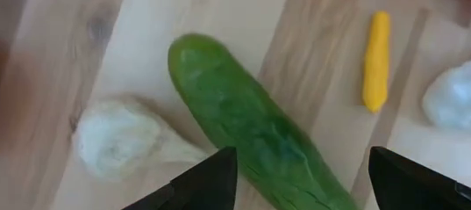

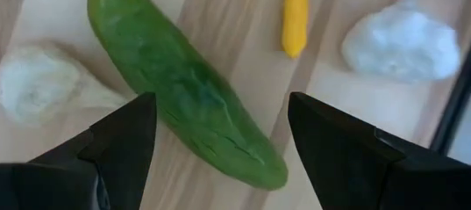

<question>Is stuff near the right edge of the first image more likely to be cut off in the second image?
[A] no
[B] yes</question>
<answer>A</answer>
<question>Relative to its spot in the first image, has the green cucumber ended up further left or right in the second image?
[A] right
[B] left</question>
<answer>B</answer>
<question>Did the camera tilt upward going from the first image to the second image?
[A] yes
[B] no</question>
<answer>B</answer>
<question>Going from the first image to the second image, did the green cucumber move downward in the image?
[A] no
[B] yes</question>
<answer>A</answer>
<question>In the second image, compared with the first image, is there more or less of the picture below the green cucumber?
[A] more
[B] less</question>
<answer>A</answer>
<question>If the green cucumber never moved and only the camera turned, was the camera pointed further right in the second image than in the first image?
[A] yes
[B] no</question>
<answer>A</answer>
